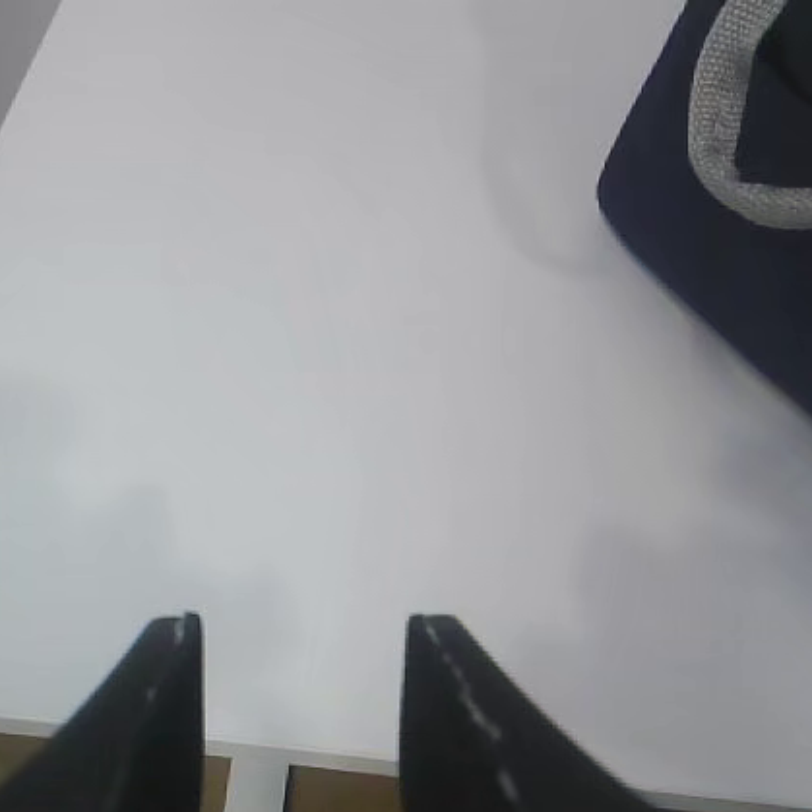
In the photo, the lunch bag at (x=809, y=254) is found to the right of the gripper.
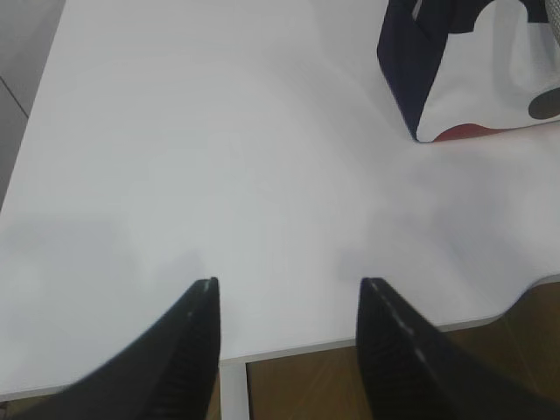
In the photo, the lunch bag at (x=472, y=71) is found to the right of the gripper.
